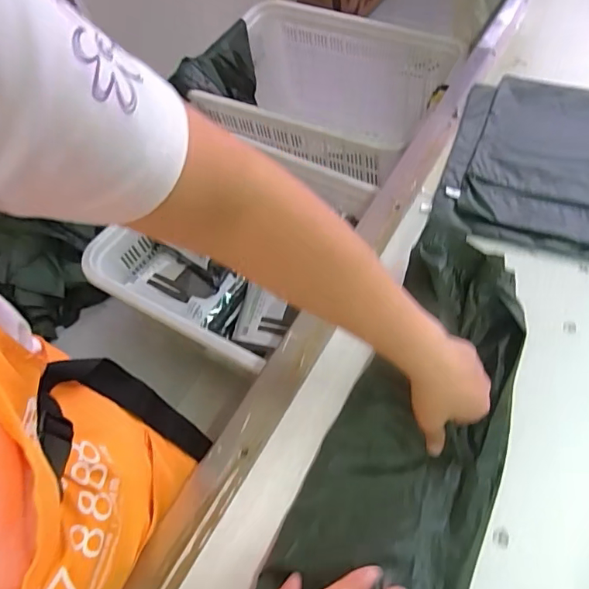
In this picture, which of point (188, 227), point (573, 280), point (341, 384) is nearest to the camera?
point (188, 227)

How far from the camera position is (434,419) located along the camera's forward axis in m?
0.382

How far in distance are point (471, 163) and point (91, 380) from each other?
1.784ft

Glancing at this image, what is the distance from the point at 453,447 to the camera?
42.2 centimetres

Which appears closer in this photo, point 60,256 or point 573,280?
point 573,280

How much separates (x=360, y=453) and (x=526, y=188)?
0.428 metres

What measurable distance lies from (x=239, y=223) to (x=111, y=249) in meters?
1.057

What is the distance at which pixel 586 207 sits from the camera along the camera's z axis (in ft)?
1.865

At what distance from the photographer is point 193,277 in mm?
1235

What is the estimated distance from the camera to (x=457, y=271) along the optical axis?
1.521 ft

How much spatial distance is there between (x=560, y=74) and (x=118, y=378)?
92.9 centimetres

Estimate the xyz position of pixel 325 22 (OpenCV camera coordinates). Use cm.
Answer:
(11.9, -93.6, 169.3)

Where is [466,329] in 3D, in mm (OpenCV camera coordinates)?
(170, 35, 436)

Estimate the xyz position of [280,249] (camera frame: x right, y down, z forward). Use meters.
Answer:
(-0.008, -0.029, 0.314)

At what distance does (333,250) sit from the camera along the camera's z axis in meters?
0.317

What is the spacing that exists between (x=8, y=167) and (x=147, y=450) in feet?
1.080

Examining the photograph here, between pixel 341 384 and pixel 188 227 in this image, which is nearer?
pixel 188 227

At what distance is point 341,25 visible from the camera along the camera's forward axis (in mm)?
1677

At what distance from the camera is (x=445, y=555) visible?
1.199ft

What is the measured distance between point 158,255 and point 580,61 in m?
1.052

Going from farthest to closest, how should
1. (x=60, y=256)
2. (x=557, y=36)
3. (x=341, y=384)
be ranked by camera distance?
(x=60, y=256) → (x=557, y=36) → (x=341, y=384)

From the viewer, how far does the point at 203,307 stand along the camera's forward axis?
120.6cm

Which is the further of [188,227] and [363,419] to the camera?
[363,419]
